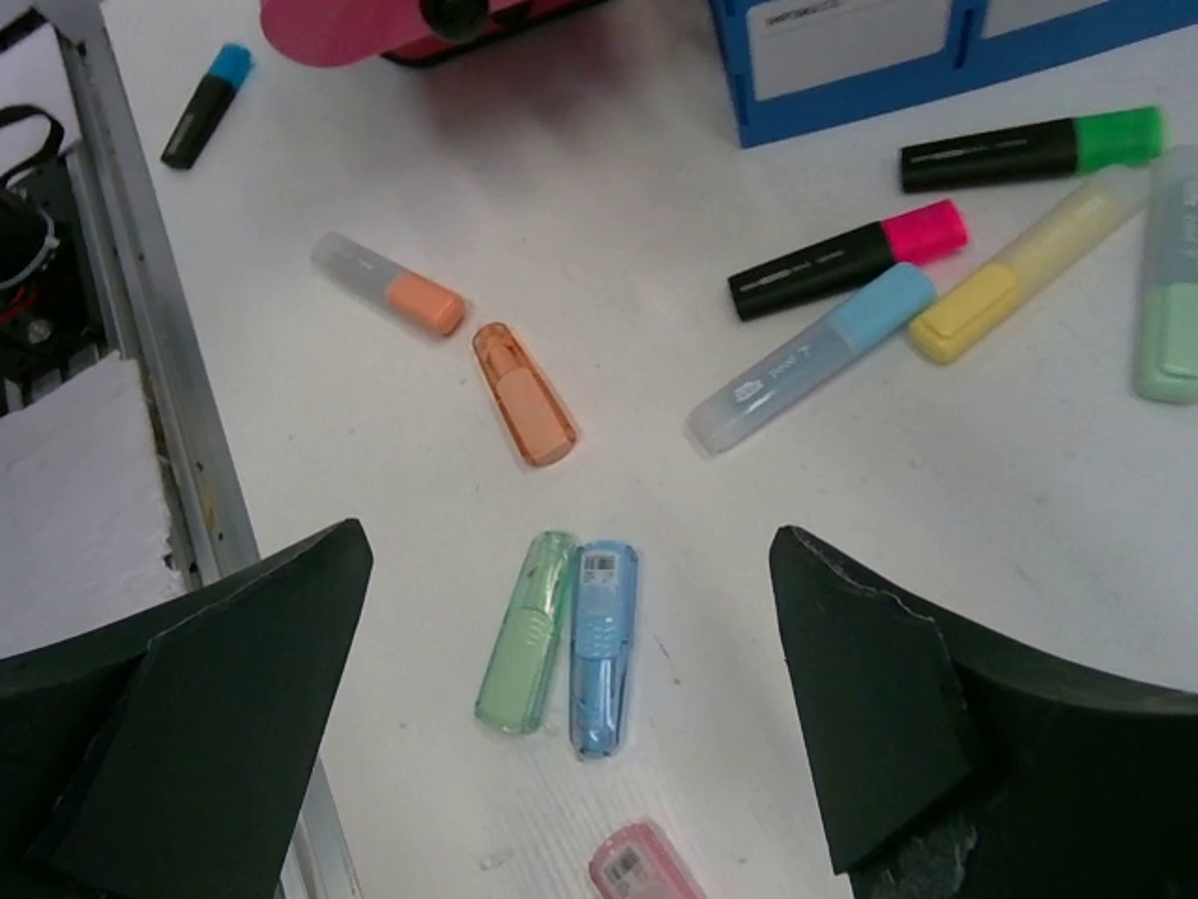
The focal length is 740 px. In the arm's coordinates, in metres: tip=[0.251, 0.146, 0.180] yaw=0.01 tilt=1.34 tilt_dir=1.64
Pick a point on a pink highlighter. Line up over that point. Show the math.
Pink highlighter: pixel (633, 866)
Going straight down, the gripper lands at: (684, 674)
Error right in the image ≈ -0.020 m
Error up in the image ≈ -0.068 m
Image right, in the arm's axes = (cos(yaw), sin(yaw)) = (cos(0.01), sin(0.01)) = (1.000, 0.010)
Image up, in the arm's axes = (-sin(yaw), cos(yaw)) = (-0.010, 1.000)
Move = error right × image right + error up × image up = -0.020 × (1.000, 0.010) + (-0.068) × (-0.010, 1.000) = (-0.019, -0.068) m
Goal = tip + move = (0.251, 0.146) + (-0.019, -0.068) = (0.232, 0.078) m
Length of the move = √((-0.019)² + (-0.068)²) = 0.071 m
Lined up already (within 0.02 m)? 0.071 ≥ 0.02, so no
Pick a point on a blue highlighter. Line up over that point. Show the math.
Blue highlighter: pixel (609, 566)
Going straight down, the gripper lands at: (684, 674)
Error right in the image ≈ -0.028 m
Error up in the image ≈ 0.042 m
Image right, in the arm's axes = (cos(yaw), sin(yaw)) = (cos(0.01), sin(0.01)) = (1.000, 0.010)
Image up, in the arm's axes = (-sin(yaw), cos(yaw)) = (-0.010, 1.000)
Move = error right × image right + error up × image up = -0.028 × (1.000, 0.010) + 0.042 × (-0.010, 1.000) = (-0.028, 0.042) m
Goal = tip + move = (0.251, 0.146) + (-0.028, 0.042) = (0.223, 0.188) m
Length of the move = √((-0.028)² + 0.042²) = 0.050 m
Lined up already (within 0.02 m)? 0.050 ≥ 0.02, so no
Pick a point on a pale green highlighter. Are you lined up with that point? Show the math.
Pale green highlighter: pixel (510, 703)
Going straight down, the gripper lands at: (684, 674)
Error right in the image ≈ -0.070 m
Error up in the image ≈ -0.010 m
Image right, in the arm's axes = (cos(yaw), sin(yaw)) = (cos(0.01), sin(0.01)) = (1.000, 0.010)
Image up, in the arm's axes = (-sin(yaw), cos(yaw)) = (-0.010, 1.000)
Move = error right × image right + error up × image up = -0.070 × (1.000, 0.010) + (-0.010) × (-0.010, 1.000) = (-0.070, -0.011) m
Goal = tip + move = (0.251, 0.146) + (-0.070, -0.011) = (0.181, 0.135) m
Length of the move = √((-0.070)² + (-0.011)²) = 0.071 m
Lined up (within 0.02 m)? 0.071 ≥ 0.02, so no
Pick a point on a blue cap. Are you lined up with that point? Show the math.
Blue cap: pixel (901, 294)
Going straight down, the gripper lands at: (684, 674)
Error right in the image ≈ 0.104 m
Error up in the image ≈ 0.150 m
Image right, in the arm's axes = (cos(yaw), sin(yaw)) = (cos(0.01), sin(0.01)) = (1.000, 0.010)
Image up, in the arm's axes = (-sin(yaw), cos(yaw)) = (-0.010, 1.000)
Move = error right × image right + error up × image up = 0.104 × (1.000, 0.010) + 0.150 × (-0.010, 1.000) = (0.102, 0.151) m
Goal = tip + move = (0.251, 0.146) + (0.102, 0.151) = (0.353, 0.297) m
Length of the move = √(0.102² + 0.151²) = 0.182 m
Lined up (within 0.02 m)? 0.182 ≥ 0.02, so no
